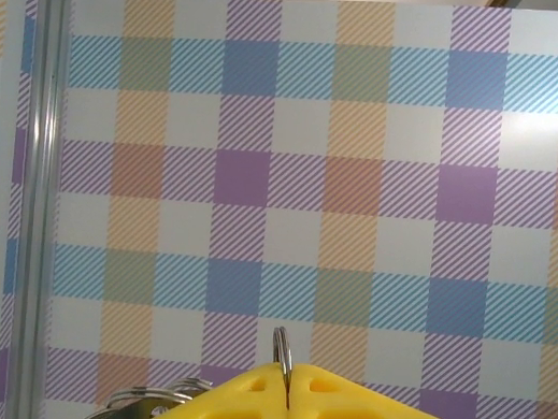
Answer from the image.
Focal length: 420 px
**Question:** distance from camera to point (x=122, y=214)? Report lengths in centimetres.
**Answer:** 69.8

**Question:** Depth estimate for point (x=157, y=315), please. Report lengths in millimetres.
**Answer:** 688

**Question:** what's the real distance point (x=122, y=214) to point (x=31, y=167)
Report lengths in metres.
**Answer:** 0.158

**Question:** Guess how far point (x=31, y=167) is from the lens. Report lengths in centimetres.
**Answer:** 67.9

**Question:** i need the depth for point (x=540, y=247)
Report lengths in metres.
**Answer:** 0.629

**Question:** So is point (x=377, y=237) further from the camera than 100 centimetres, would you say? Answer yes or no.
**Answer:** no

